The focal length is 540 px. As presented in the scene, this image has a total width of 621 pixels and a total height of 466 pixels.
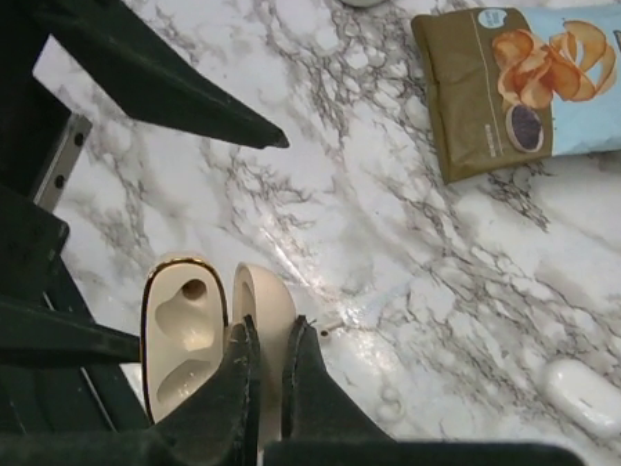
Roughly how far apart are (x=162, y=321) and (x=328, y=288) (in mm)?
341

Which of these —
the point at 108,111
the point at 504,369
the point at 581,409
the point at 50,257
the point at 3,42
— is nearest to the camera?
the point at 3,42

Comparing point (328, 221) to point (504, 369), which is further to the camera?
point (328, 221)

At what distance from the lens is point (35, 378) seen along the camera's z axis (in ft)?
1.55

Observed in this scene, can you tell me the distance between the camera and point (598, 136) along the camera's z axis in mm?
457

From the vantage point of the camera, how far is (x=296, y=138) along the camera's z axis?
54.6cm

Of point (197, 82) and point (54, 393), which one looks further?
point (54, 393)

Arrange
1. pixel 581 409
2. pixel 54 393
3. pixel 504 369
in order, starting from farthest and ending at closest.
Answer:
pixel 54 393 → pixel 504 369 → pixel 581 409

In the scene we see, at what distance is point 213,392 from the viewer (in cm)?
9.4

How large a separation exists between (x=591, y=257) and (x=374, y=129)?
0.23m

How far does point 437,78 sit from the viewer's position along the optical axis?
52.0 cm

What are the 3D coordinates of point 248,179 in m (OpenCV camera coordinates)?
(-0.061, -0.052, 0.534)

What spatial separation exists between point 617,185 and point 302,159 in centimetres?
28.9

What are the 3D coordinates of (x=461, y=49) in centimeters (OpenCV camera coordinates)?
(14.2, -17.3, 52.4)

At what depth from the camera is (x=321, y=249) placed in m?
0.50

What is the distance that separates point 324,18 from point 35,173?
45.5 cm

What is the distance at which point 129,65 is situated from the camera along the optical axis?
0.19 metres

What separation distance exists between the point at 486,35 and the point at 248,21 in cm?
25.6

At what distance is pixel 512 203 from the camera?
496mm

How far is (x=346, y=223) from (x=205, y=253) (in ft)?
0.44

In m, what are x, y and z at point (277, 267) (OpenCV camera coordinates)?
(-0.030, 0.032, 0.494)

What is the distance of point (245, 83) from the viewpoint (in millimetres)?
580

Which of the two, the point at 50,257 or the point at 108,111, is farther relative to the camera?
the point at 108,111
